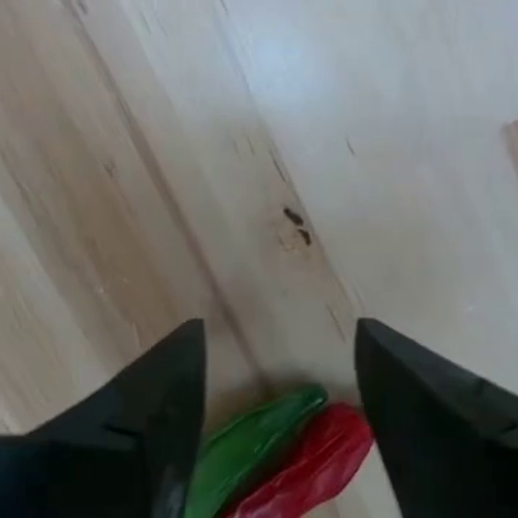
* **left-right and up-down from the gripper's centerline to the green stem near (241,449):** 1 centimeter to the left, then 3 centimeters down
